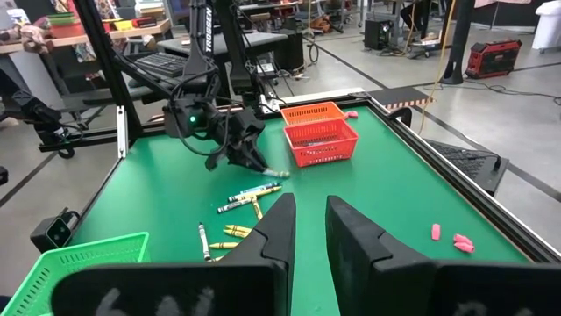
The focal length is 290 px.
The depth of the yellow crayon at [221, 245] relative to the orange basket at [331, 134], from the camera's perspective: closer.
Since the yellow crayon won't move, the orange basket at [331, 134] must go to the left in the image to meet it.
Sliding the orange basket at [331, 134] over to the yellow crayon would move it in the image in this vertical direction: down.
